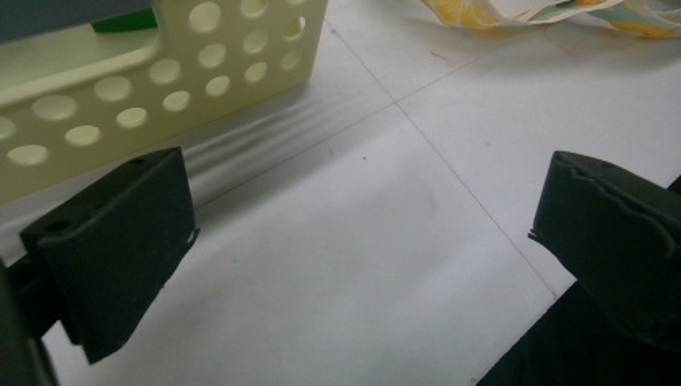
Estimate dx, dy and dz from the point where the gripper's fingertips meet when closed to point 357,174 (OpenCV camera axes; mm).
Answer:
(2, -3, 40)

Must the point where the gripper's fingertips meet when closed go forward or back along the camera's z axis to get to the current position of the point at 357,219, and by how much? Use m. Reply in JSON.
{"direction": "forward", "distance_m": 0.032}

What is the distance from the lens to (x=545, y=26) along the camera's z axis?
0.209 m

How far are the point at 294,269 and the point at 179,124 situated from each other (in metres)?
0.071

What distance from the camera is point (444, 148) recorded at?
161 millimetres

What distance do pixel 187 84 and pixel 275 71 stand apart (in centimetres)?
3.6

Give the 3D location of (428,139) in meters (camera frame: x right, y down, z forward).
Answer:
(0.040, -0.025, 0.161)

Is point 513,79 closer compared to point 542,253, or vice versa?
point 542,253

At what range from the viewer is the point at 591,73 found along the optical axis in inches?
7.90

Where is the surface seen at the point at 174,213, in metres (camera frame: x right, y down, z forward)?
(-0.037, 0.004, 0.078)

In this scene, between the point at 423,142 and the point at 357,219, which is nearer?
the point at 357,219

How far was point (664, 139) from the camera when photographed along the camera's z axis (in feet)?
0.621

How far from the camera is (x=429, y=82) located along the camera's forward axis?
17.5cm

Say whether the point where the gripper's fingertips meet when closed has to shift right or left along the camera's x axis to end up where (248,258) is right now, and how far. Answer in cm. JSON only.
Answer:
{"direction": "left", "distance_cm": 3.8}

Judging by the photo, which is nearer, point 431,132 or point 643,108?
point 431,132

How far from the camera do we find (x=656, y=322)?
59mm

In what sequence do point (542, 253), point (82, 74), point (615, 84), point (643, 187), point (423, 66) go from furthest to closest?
point (615, 84) > point (423, 66) > point (542, 253) > point (82, 74) > point (643, 187)

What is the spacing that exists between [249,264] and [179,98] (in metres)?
0.063

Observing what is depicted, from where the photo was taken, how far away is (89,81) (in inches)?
3.71

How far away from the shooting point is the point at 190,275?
4.75 inches

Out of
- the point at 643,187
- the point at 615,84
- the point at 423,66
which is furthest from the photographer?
the point at 615,84

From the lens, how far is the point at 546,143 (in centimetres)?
17.3

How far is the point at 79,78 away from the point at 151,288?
6.2 centimetres

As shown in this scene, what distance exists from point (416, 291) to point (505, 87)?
0.121 m

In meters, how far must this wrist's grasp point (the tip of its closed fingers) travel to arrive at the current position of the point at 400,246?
0.044

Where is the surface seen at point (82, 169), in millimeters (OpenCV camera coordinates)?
(-93, -9, 124)

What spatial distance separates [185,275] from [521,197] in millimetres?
144
